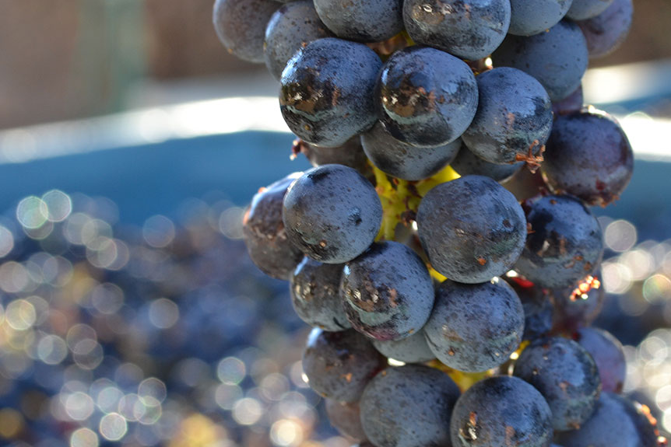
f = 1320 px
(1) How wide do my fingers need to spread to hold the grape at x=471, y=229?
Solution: 0.013 meters.
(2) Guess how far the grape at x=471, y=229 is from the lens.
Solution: 0.164 meters.
